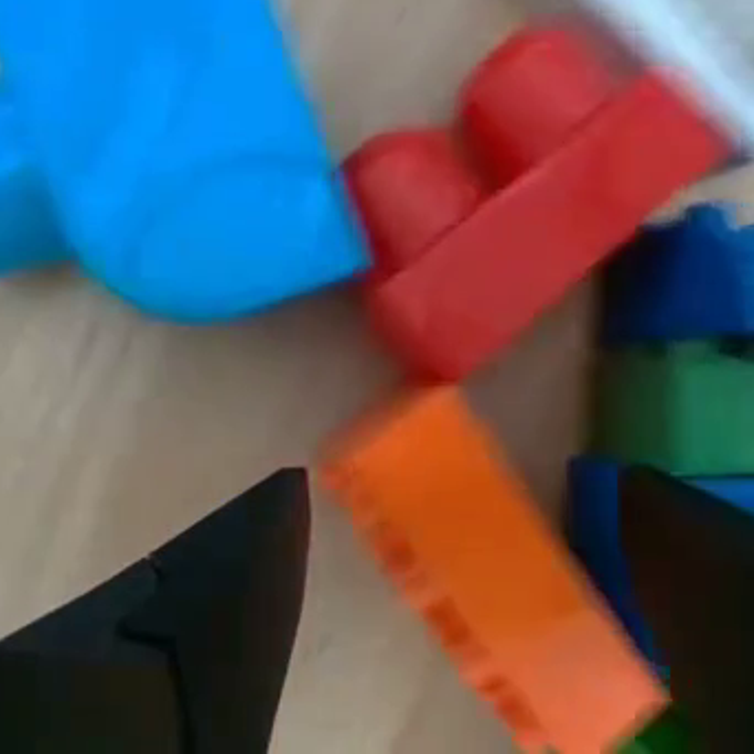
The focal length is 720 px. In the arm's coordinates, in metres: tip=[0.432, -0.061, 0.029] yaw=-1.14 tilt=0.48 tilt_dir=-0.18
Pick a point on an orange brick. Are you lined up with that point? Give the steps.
Orange brick: pixel (488, 567)
Spot straight below the gripper: (459, 489)
Offset right in the picture: about 0.004 m
Offset up in the picture: about -0.013 m
Picture right, in the arm's axes = (cos(yaw), sin(yaw)) = (cos(-1.14), sin(-1.14)) = (0.418, -0.909)
Picture up, in the arm's axes = (-sin(yaw), cos(yaw)) = (0.909, 0.418)
Move = offset right * picture right + offset up * picture up = 0.004 * (0.418, -0.909) + (-0.013) * (0.909, 0.418) = (-0.010, -0.009) m
Goal = tip + move = (0.432, -0.061) + (-0.010, -0.009) = (0.422, -0.070) m
Length of the move = sqrt((-0.010)^2 + (-0.009)^2) = 0.013 m
Lined up (within 0.02 m)? 0.013 < 0.02, so yes
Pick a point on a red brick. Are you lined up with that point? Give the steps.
Red brick: pixel (532, 192)
Spot straight below the gripper: (459, 489)
Offset right in the picture: about 0.014 m
Offset up in the picture: about 0.047 m
Picture right, in the arm's axes = (cos(yaw), sin(yaw)) = (cos(-1.14), sin(-1.14)) = (0.418, -0.909)
Picture up, in the arm's axes = (-sin(yaw), cos(yaw)) = (0.909, 0.418)
Move = offset right * picture right + offset up * picture up = 0.014 * (0.418, -0.909) + 0.047 * (0.909, 0.418) = (0.049, 0.007) m
Goal = tip + move = (0.432, -0.061) + (0.049, 0.007) = (0.481, -0.054) m
Length of the move = sqrt(0.049^2 + 0.007^2) = 0.049 m
Lined up (within 0.02 m)? 0.049 >= 0.02, so no
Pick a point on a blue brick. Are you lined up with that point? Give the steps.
Blue brick: pixel (135, 148)
Spot straight below the gripper: (459, 489)
Offset right in the picture: about -0.047 m
Offset up in the picture: about 0.048 m
Picture right, in the arm's axes = (cos(yaw), sin(yaw)) = (cos(-1.14), sin(-1.14)) = (0.418, -0.909)
Picture up, in the arm's axes = (-sin(yaw), cos(yaw)) = (0.909, 0.418)
Move = offset right * picture right + offset up * picture up = -0.047 * (0.418, -0.909) + 0.048 * (0.909, 0.418) = (0.024, 0.063) m
Goal = tip + move = (0.432, -0.061) + (0.024, 0.063) = (0.456, 0.002) m
Length of the move = sqrt(0.024^2 + 0.063^2) = 0.067 m
Lined up (within 0.02 m)? 0.067 >= 0.02, so no
